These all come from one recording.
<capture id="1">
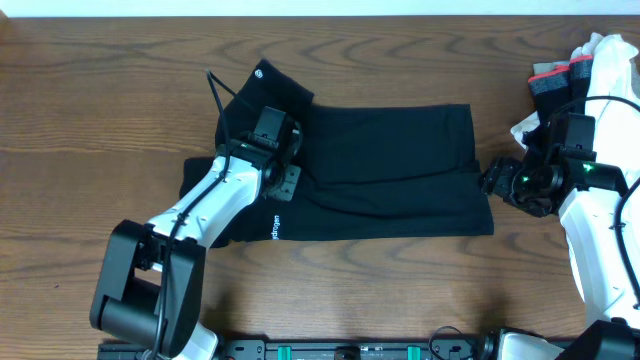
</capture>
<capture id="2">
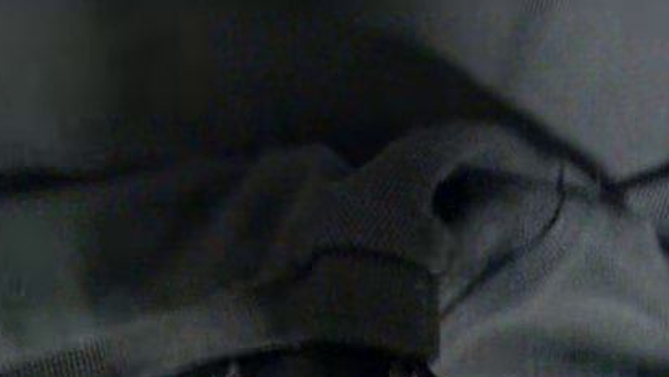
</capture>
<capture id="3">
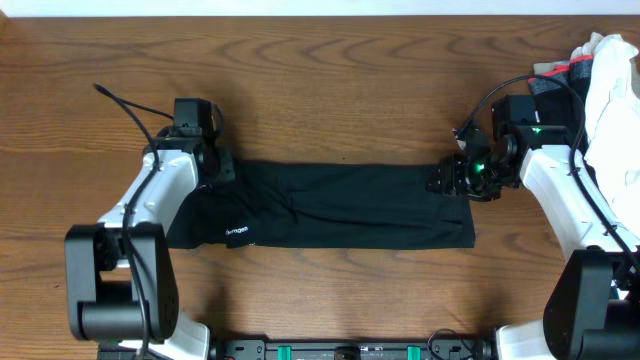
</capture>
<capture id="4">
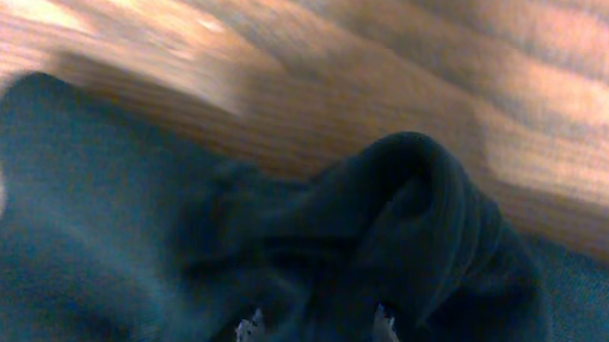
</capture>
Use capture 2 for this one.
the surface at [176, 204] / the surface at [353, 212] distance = 4 centimeters
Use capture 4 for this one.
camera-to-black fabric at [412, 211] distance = 11 centimeters
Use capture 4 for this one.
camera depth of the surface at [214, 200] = 12 centimeters
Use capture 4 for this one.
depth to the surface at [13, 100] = 12 centimeters
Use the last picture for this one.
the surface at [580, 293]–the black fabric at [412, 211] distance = 7 centimeters
